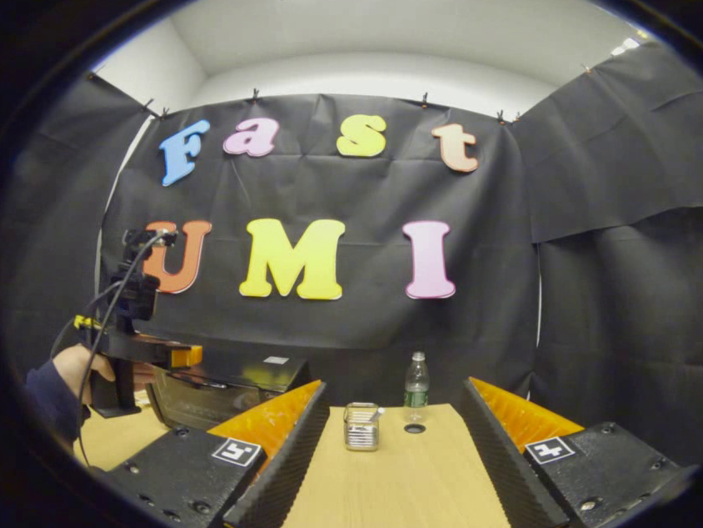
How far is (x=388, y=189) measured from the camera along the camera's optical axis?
948mm

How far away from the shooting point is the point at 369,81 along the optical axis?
1073mm

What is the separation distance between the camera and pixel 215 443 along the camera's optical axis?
0.210ft

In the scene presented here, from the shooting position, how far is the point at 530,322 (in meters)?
0.79

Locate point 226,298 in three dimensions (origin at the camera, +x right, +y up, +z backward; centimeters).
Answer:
(-44.5, -12.7, -86.1)

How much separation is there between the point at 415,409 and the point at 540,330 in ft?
1.83

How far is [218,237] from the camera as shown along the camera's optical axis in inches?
35.30

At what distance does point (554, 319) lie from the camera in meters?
0.69

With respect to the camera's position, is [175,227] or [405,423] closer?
[405,423]

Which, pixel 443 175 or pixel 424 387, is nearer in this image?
pixel 424 387

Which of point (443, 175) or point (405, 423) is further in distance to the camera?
point (443, 175)

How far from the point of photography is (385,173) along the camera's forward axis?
3.160 ft

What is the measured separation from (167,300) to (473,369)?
113.3cm

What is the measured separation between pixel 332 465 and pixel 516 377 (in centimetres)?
73.0

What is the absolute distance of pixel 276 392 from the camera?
15.89 inches

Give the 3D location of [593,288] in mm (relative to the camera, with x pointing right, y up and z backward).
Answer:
(706, -68, -545)

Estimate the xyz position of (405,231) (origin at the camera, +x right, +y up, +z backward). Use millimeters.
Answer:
(183, 129, -905)

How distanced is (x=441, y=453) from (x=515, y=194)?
105.5cm

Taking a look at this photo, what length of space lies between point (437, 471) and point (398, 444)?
0.15 metres

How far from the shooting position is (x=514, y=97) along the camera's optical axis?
41.41 inches

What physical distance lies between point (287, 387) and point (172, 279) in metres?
0.71
